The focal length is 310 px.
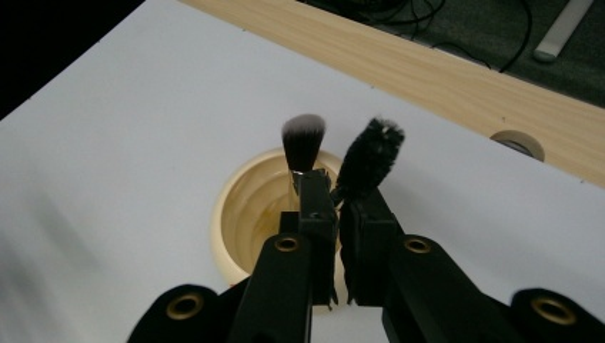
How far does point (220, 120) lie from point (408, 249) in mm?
306

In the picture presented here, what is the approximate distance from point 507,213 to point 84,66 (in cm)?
55.0

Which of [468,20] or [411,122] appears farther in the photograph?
[468,20]

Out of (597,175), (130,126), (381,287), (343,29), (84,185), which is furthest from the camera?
(343,29)

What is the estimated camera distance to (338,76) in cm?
34.4

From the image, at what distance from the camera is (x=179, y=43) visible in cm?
41.9

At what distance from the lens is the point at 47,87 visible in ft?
1.444

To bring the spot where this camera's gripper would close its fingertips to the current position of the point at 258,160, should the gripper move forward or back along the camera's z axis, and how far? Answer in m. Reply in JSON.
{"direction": "forward", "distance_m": 0.088}

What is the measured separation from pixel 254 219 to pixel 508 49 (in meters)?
1.310

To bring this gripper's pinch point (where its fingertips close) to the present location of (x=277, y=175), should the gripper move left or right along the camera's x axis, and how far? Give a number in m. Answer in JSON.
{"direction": "left", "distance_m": 0.026}

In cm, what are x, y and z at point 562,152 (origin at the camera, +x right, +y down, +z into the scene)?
(24.2, -1.9, 28.4)

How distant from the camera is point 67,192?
347mm

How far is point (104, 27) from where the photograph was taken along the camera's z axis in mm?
512

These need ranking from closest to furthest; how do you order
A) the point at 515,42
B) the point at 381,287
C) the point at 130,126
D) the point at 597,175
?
the point at 381,287 → the point at 597,175 → the point at 130,126 → the point at 515,42

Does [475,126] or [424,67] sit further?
[424,67]

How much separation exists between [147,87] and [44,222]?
0.192 meters

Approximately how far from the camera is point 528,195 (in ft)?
0.822

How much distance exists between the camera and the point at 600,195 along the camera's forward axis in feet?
0.787

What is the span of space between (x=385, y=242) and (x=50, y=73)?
609 millimetres

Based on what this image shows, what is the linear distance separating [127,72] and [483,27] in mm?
1312

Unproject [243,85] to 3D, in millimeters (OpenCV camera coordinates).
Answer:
(-67, -102, 360)

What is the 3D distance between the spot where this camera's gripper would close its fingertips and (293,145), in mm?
68

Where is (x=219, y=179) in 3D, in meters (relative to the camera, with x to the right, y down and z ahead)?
(-0.082, 0.007, 0.310)

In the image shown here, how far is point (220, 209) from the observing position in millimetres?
188

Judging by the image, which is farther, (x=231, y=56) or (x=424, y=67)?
(x=231, y=56)

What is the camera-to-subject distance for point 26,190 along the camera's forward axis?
14.22 inches

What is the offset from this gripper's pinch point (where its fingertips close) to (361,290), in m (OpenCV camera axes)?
(0.006, 0.022, -0.034)
